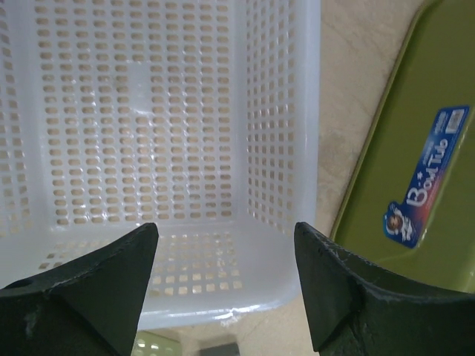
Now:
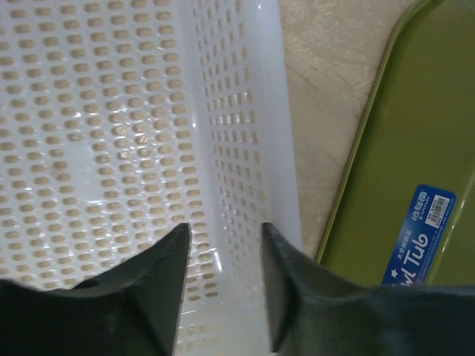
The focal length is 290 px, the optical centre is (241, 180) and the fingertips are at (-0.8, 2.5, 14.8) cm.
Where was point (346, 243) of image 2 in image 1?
[375, 172]
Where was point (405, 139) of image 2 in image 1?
[427, 83]
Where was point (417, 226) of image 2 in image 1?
[439, 136]
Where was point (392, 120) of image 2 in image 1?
[415, 75]
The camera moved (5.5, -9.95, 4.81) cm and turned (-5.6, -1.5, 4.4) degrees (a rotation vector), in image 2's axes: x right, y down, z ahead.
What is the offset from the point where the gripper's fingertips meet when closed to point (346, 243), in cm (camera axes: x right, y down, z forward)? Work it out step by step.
Match in image 1: (375, 172)
Lens distortion: small
Corrected for the turn = (375, 172) rotated by (5.6, 1.5, -4.4) degrees = (383, 132)
Parallax in y = 132 − 243 = -111 px
Pixels from centre = 132 − 180 = -48 px
Depth = (focal length × move down − pixels from centre × move ahead) / parallax = (290 × (-9.95) − (-48) × 4.81) / (-111) = (-2885.5 − (-230.88)) / (-111) = -2654.62 / (-111) = 23.9 cm
Right of the camera = (x − centre x) × depth / focal length = (346 − 241) × 23.9 / 290 = 8.7 cm
Down from the camera = (y − centre y) × depth / focal length = (243 − 180) × 23.9 / 290 = 5.2 cm
From the fingertips = (right, down, depth) − fingertips = (8.7, 5.2, 23.9) − (-0.8, 2.5, 14.8) = (9.5, 2.7, 9.1) cm
If I closed now, would that point be between the fingertips? no
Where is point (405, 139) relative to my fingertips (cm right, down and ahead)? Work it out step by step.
Match in image 1: (427, 83)
Lens distortion: small
Corrected for the turn = (427, 83) rotated by (5.6, 1.5, -4.4) degrees = (436, 33)
Parallax in y = 33 − 139 = -106 px
Pixels from centre = 33 − 180 = -147 px
Depth = (focal length × move down − pixels from centre × move ahead) / parallax = (290 × (-9.95) − (-147) × 4.81) / (-106) = (-2885.5 − (-707.07)) / (-106) = -2178.43 / (-106) = 20.6 cm
Right of the camera ≈ 11.8 cm
Down from the camera ≈ -3.0 cm
From the fingertips = (right, down, depth) − fingertips = (11.8, -3.0, 20.6) − (-0.8, 2.5, 14.8) = (12.6, -5.5, 5.8) cm
If I closed now, would that point be between the fingertips? no
